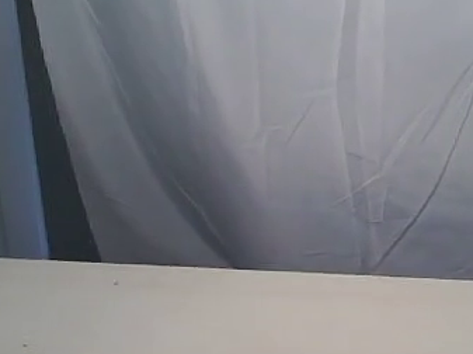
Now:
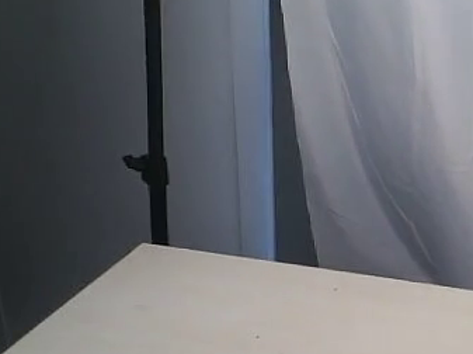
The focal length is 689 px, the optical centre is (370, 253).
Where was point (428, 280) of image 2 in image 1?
[221, 263]
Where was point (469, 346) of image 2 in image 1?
[265, 327]
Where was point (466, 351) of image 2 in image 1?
[262, 333]
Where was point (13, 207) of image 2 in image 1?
out of view
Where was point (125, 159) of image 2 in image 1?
out of view
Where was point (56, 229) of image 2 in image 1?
out of view
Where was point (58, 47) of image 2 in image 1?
out of view
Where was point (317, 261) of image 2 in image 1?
[99, 255]
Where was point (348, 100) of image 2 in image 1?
[115, 78]
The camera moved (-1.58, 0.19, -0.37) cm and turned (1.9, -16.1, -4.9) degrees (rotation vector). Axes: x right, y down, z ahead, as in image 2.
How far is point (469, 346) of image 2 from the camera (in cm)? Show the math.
Match in image 1: (265, 327)
Lens distortion: small
Without the rotation = (265, 327) rotated by (-1.9, 16.1, 4.9) degrees = (453, 349)
Parallax in x = 453 - 469 = -16 px
Pixels from centre = 453 - 370 = 83 px
Depth = (focal length × move right - pixels from centre × move ahead) / parallax = (689 × (-1.58) - 83 × (-0.37)) / (-16) = (-1088.62 - (-30.71)) / (-16) = -1057.91 / (-16) = 66.1 cm
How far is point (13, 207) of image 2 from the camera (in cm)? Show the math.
Match in image 1: out of view, so can't triangulate
Depth ≈ 126.6 cm
